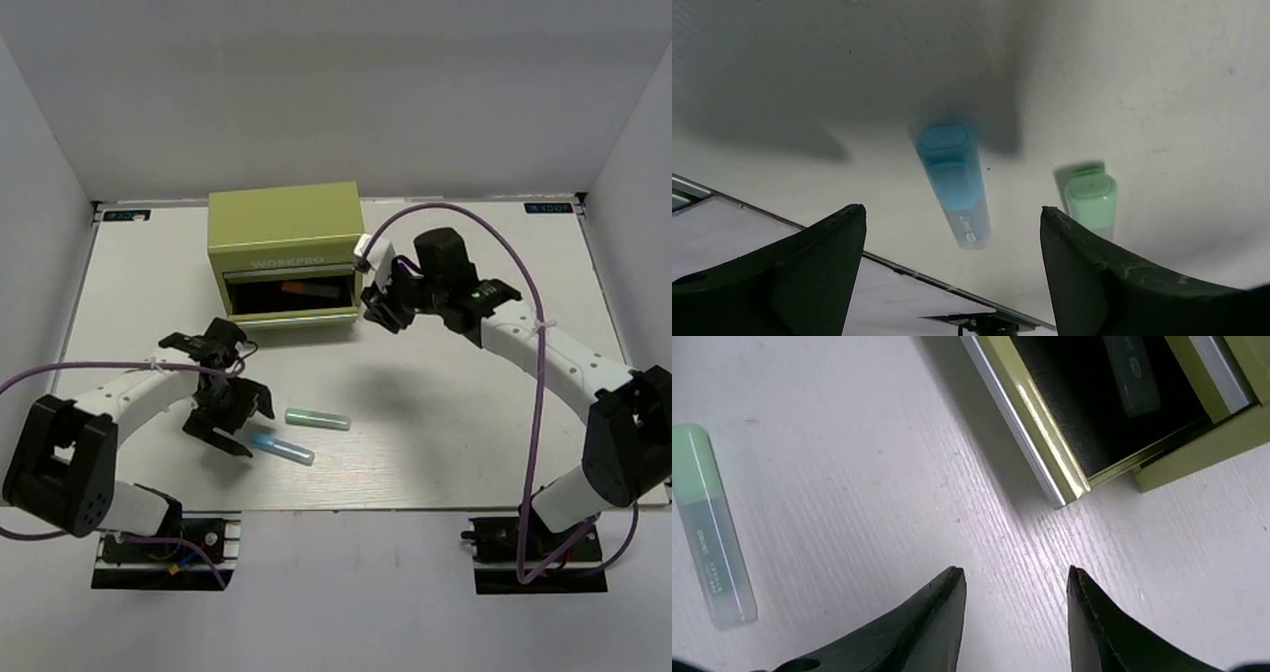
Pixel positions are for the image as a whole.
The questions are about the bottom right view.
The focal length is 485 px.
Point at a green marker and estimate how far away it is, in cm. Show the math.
Position in the image: (709, 525)
Opposite edges: (680, 425), (737, 627)
Apparent size = √((737 − 680)² + (627 − 425)²) = 210 px
Real size ≈ 11.9 cm
Distance from the camera = focal length × real size / apparent size = 485 × 11.9 / 210 = 27.5 cm
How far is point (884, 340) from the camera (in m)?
0.308
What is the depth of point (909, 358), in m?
0.309
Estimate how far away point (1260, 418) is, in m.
0.185
